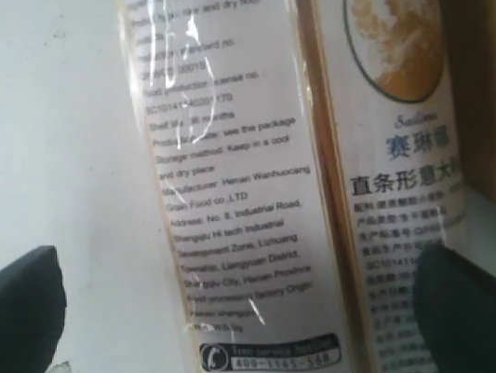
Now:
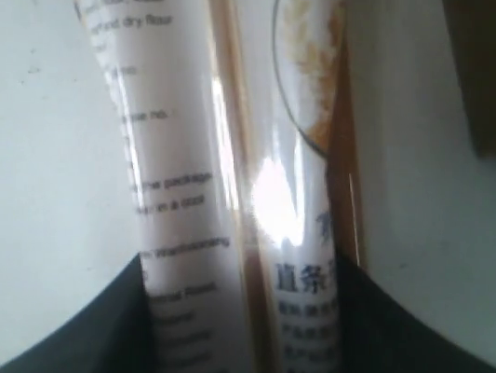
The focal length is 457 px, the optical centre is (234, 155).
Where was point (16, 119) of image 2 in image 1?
[32, 80]
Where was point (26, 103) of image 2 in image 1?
[46, 65]
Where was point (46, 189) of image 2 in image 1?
[53, 152]
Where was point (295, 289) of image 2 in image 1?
moved
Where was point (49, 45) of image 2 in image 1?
[78, 14]
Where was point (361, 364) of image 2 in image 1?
on the gripper
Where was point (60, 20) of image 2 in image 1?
out of view
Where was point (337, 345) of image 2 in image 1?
on the gripper
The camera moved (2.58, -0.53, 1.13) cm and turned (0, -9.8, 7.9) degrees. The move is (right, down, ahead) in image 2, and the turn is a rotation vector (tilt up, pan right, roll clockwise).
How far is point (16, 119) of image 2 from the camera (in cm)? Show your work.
Same point in image 1: (32, 80)
Lens distortion: small
Corrected for the turn = (32, 80) rotated by (0, 9.8, -7.9) degrees = (112, 106)
Parallax in x = 112 − 16 = 96 px
Pixels from centre = 112 − 234 = -122 px
Depth = (focal length × move right − pixels from centre × move ahead) ÷ parallax = (457 × 2.58 − (-122) × 1.13) ÷ 96 = (1179.06 − (-137.86)) ÷ 96 = 1316.92 ÷ 96 = 13.7 cm
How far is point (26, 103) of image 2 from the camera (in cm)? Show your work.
Same point in image 1: (46, 65)
Lens distortion: small
Corrected for the turn = (46, 65) rotated by (0, 9.8, -7.9) degrees = (122, 90)
Parallax in x = 122 − 26 = 96 px
Pixels from centre = 122 − 234 = -112 px
Depth = (focal length × move right − pixels from centre × move ahead) ÷ parallax = (457 × 2.58 − (-112) × 1.13) ÷ 96 = (1179.06 − (-126.56)) ÷ 96 = 1305.62 ÷ 96 = 13.6 cm
